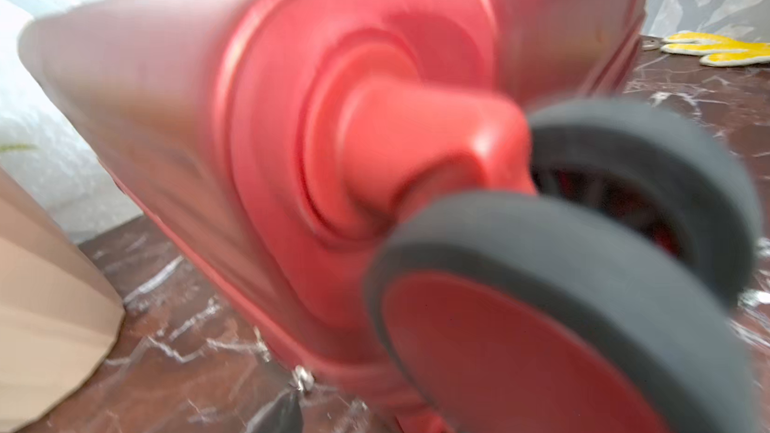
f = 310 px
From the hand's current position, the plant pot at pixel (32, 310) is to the left.
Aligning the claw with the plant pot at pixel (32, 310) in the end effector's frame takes 301 mm to the left and 88 mm down.
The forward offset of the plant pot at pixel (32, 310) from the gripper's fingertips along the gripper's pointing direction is 147 mm.
